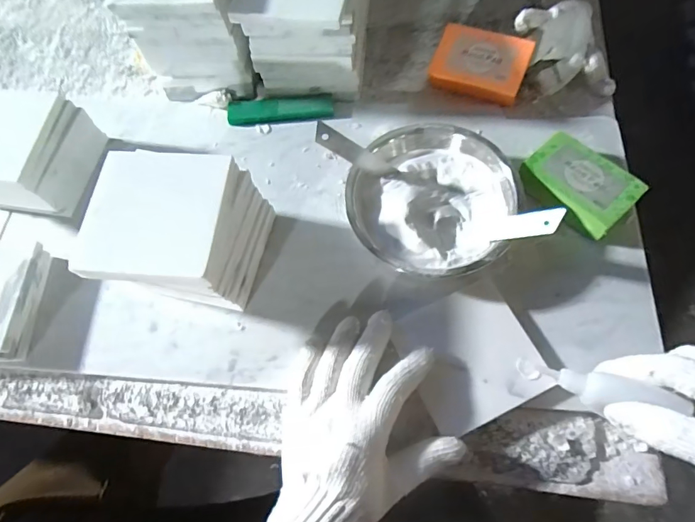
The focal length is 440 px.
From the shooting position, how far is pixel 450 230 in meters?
0.390

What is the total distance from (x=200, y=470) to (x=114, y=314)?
0.855 m

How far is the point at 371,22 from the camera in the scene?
1.747 feet

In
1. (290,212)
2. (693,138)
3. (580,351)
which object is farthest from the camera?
(693,138)

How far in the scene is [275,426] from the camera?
1.204ft

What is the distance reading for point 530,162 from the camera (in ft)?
1.319

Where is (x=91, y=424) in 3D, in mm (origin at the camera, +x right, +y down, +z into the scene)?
(-223, 143, 385)

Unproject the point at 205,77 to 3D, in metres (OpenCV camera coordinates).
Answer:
(-0.150, -0.194, 0.466)

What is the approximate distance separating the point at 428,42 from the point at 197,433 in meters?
0.482

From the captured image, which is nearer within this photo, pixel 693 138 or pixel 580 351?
pixel 580 351

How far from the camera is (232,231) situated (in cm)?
35.5

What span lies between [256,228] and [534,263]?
0.250 meters

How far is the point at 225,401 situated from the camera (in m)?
0.376

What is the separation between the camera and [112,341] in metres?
0.395

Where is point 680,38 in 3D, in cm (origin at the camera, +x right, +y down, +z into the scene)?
(102.0, -68.3, 135.3)

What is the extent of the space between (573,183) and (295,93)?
29.3cm

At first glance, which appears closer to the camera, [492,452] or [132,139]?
[492,452]

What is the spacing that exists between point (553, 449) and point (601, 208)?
0.204 m

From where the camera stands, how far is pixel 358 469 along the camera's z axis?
1.013 ft

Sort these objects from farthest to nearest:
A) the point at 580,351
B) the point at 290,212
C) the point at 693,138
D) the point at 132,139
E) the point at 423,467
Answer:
the point at 693,138
the point at 132,139
the point at 290,212
the point at 580,351
the point at 423,467

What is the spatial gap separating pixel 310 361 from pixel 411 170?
19.5 cm

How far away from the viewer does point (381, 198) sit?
400 millimetres

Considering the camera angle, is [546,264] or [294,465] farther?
[546,264]
